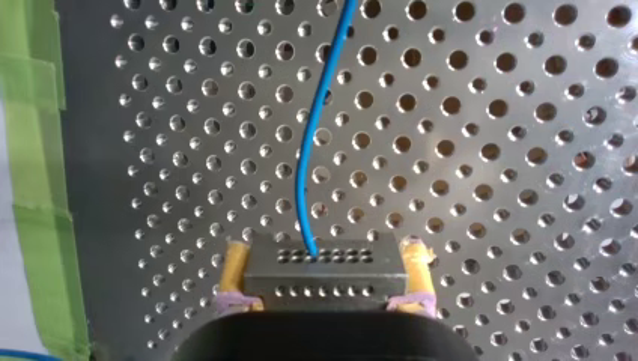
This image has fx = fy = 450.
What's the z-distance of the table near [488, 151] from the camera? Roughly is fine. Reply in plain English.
Estimated at 21 centimeters.
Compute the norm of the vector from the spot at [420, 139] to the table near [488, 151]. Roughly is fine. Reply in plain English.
Just about 3 centimeters.
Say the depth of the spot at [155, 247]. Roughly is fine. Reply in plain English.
It's 27 centimeters away.
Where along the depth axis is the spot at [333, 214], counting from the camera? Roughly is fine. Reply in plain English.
24 centimeters from the camera.
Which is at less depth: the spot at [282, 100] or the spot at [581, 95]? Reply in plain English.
The spot at [581, 95] is the nearer one.
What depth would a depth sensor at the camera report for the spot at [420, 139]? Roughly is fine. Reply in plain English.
The camera is 21 centimeters from the spot at [420, 139].
